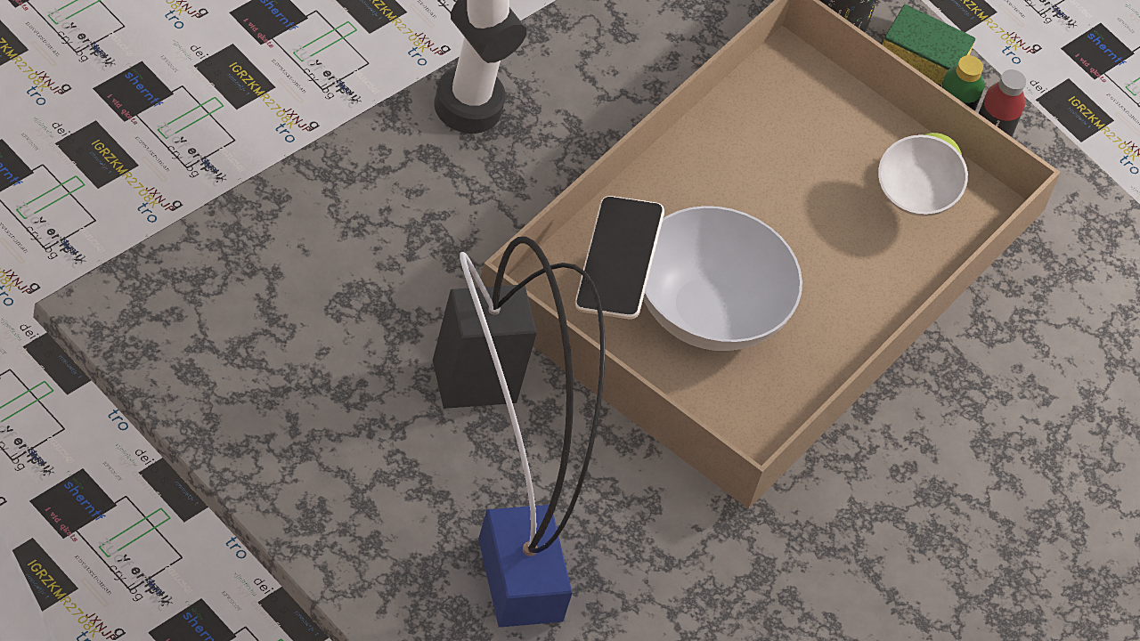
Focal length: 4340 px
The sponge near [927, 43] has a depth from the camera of 17.3 feet.
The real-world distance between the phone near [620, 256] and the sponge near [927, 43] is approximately 1.8 feet.
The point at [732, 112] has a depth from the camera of 17.0 feet.
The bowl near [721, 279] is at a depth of 16.5 feet.
